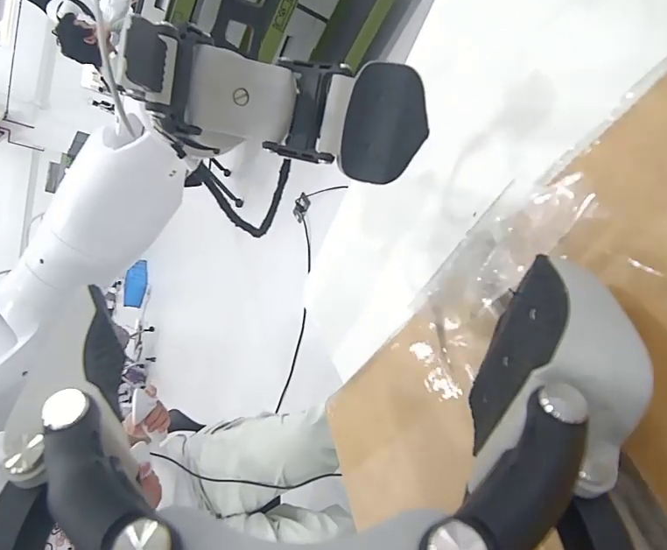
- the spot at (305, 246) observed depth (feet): 6.1
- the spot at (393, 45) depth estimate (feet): 4.9
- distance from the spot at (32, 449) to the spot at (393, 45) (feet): 5.5
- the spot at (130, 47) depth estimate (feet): 0.6
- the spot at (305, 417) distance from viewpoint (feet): 2.6
